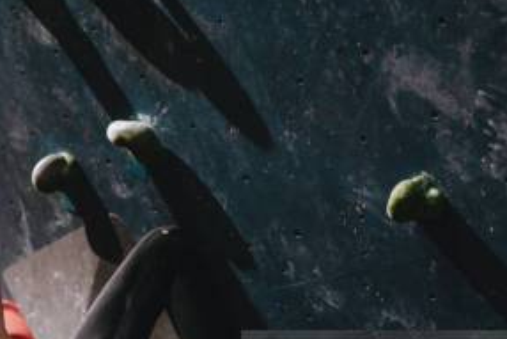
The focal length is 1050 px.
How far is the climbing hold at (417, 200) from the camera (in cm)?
162.2
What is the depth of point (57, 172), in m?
2.06
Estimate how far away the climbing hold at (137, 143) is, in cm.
191.6
